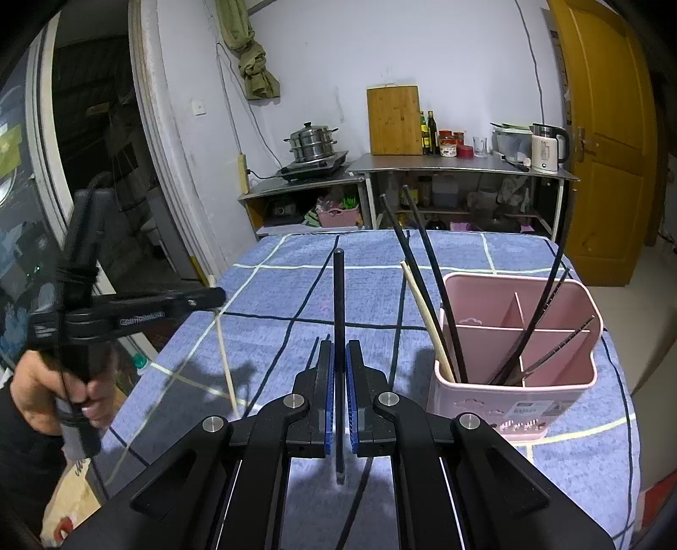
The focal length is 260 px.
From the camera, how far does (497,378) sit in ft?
0.610

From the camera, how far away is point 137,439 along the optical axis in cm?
24.8

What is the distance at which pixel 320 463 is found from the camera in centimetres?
22.2

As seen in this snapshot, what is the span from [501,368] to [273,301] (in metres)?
0.381

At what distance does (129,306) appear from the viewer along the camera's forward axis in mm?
122

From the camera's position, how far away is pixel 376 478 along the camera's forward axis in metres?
0.198

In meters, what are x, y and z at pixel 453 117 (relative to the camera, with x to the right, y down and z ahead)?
(0.682, -0.973, 1.173)

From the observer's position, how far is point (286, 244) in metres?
0.637

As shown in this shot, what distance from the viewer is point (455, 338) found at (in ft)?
0.604

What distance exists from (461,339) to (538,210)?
5.166ft

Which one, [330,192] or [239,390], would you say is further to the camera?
[330,192]

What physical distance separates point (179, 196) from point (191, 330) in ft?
3.215

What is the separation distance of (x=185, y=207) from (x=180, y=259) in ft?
2.884

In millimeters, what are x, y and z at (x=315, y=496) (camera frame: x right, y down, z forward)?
(-20, 206, 192)

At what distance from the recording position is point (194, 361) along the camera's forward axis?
1.211ft

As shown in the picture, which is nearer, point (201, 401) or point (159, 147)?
point (201, 401)

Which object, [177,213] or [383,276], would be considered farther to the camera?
[177,213]
